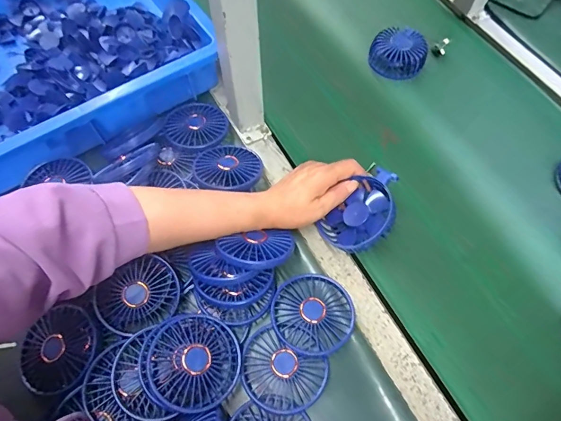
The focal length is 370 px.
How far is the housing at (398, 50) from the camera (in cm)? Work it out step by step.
Edges: (368, 53), (427, 53)
Actual size ~ 9.3 cm
Size in pixels = 427 - 368 = 59 px
Distance from the camera = focal length * actual size / size in pixels = 370 * 9.3 / 59 = 58.3 cm
